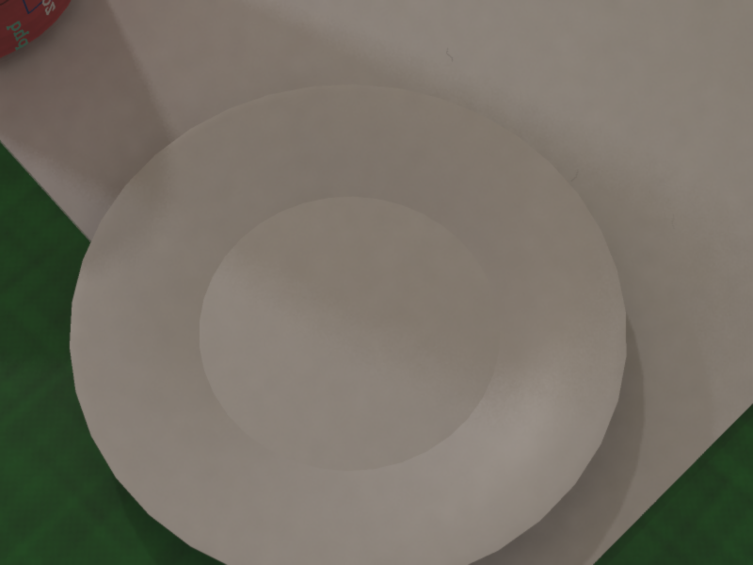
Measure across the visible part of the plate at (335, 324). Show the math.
True span ~ 15.8 cm
Endpoints: (71, 324), (625, 324)
Span in the image = 625 - 71 = 554 px
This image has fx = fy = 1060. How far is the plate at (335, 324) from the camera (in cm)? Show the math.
Depth = focal length * true span / span in the image = 1060 * 15.8 / 554 = 30.2 cm
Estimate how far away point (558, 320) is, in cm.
31.1
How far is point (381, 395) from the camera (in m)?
0.307
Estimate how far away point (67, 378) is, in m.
0.314
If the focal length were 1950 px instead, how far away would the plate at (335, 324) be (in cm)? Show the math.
Depth = focal length * true span / span in the image = 1950 * 15.8 / 554 = 55.6 cm
